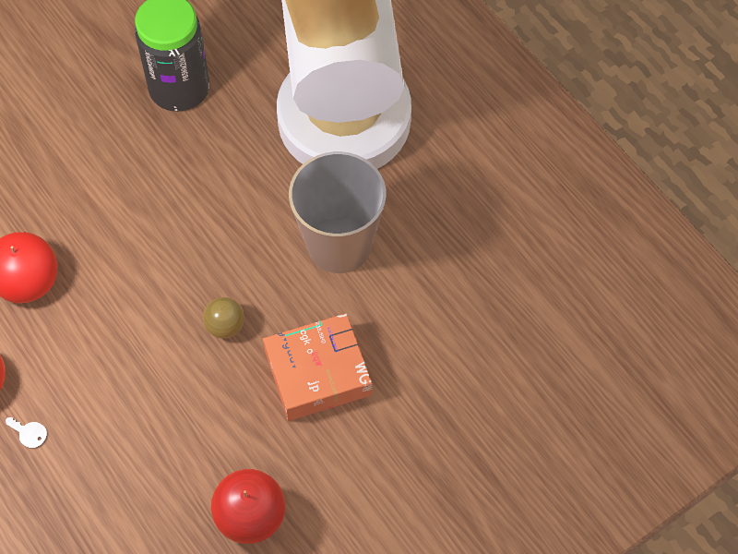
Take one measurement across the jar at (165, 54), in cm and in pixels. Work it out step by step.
Physical size ≈ 6.3 cm
Opposite edges: (141, 59), (204, 48)
Apparent size = sqrt((204 - 141)^2 + (59 - 48)^2) = 64 px
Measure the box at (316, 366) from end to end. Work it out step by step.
Physical size ≈ 8.5 cm
Opposite edges: (275, 379), (361, 353)
Apparent size = sqrt((361 - 275)^2 + (379 - 353)^2) = 90 px
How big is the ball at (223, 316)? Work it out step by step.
Physical size ≈ 3.9 cm
Opposite edges: (223, 297), (223, 338)
Apparent size = 338 - 297 = 41 px
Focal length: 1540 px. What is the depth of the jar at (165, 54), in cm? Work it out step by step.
Distance from the camera = focal length * physical size / apparent size = 1540 * 6.3 / 64 = 151.6 cm
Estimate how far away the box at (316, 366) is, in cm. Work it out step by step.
Distance from the camera = focal length * physical size / apparent size = 1540 * 8.5 / 90 = 145.4 cm
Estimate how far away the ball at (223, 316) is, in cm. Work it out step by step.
Distance from the camera = focal length * physical size / apparent size = 1540 * 3.9 / 41 = 146.5 cm
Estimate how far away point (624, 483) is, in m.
1.423
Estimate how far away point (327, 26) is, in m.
1.381
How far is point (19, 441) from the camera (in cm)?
144.3
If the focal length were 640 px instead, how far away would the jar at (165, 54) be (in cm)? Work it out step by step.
Distance from the camera = focal length * physical size / apparent size = 640 * 6.3 / 64 = 63.0 cm
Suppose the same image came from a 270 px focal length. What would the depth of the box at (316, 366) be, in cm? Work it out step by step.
Distance from the camera = focal length * physical size / apparent size = 270 * 8.5 / 90 = 25.5 cm
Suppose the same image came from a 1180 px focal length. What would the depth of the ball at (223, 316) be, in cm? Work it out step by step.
Distance from the camera = focal length * physical size / apparent size = 1180 * 3.9 / 41 = 112.2 cm
